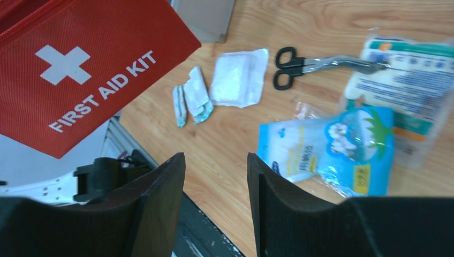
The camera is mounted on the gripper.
Question: My fingers vs the blue packet: how far apart, left to right (inches)? Tell me briefly.
Answer: Maybe 4.9 inches to the right.

Question: How far would my fingertips travel in a straight line to get to the red zip pouch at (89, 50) (inches)? Tell me briefly.
Answer: My estimate: 4.8 inches.

Question: How far ahead along the tool axis is the blue packet from the TCP (inches)? Tell me briefly.
Answer: Approximately 2.3 inches.

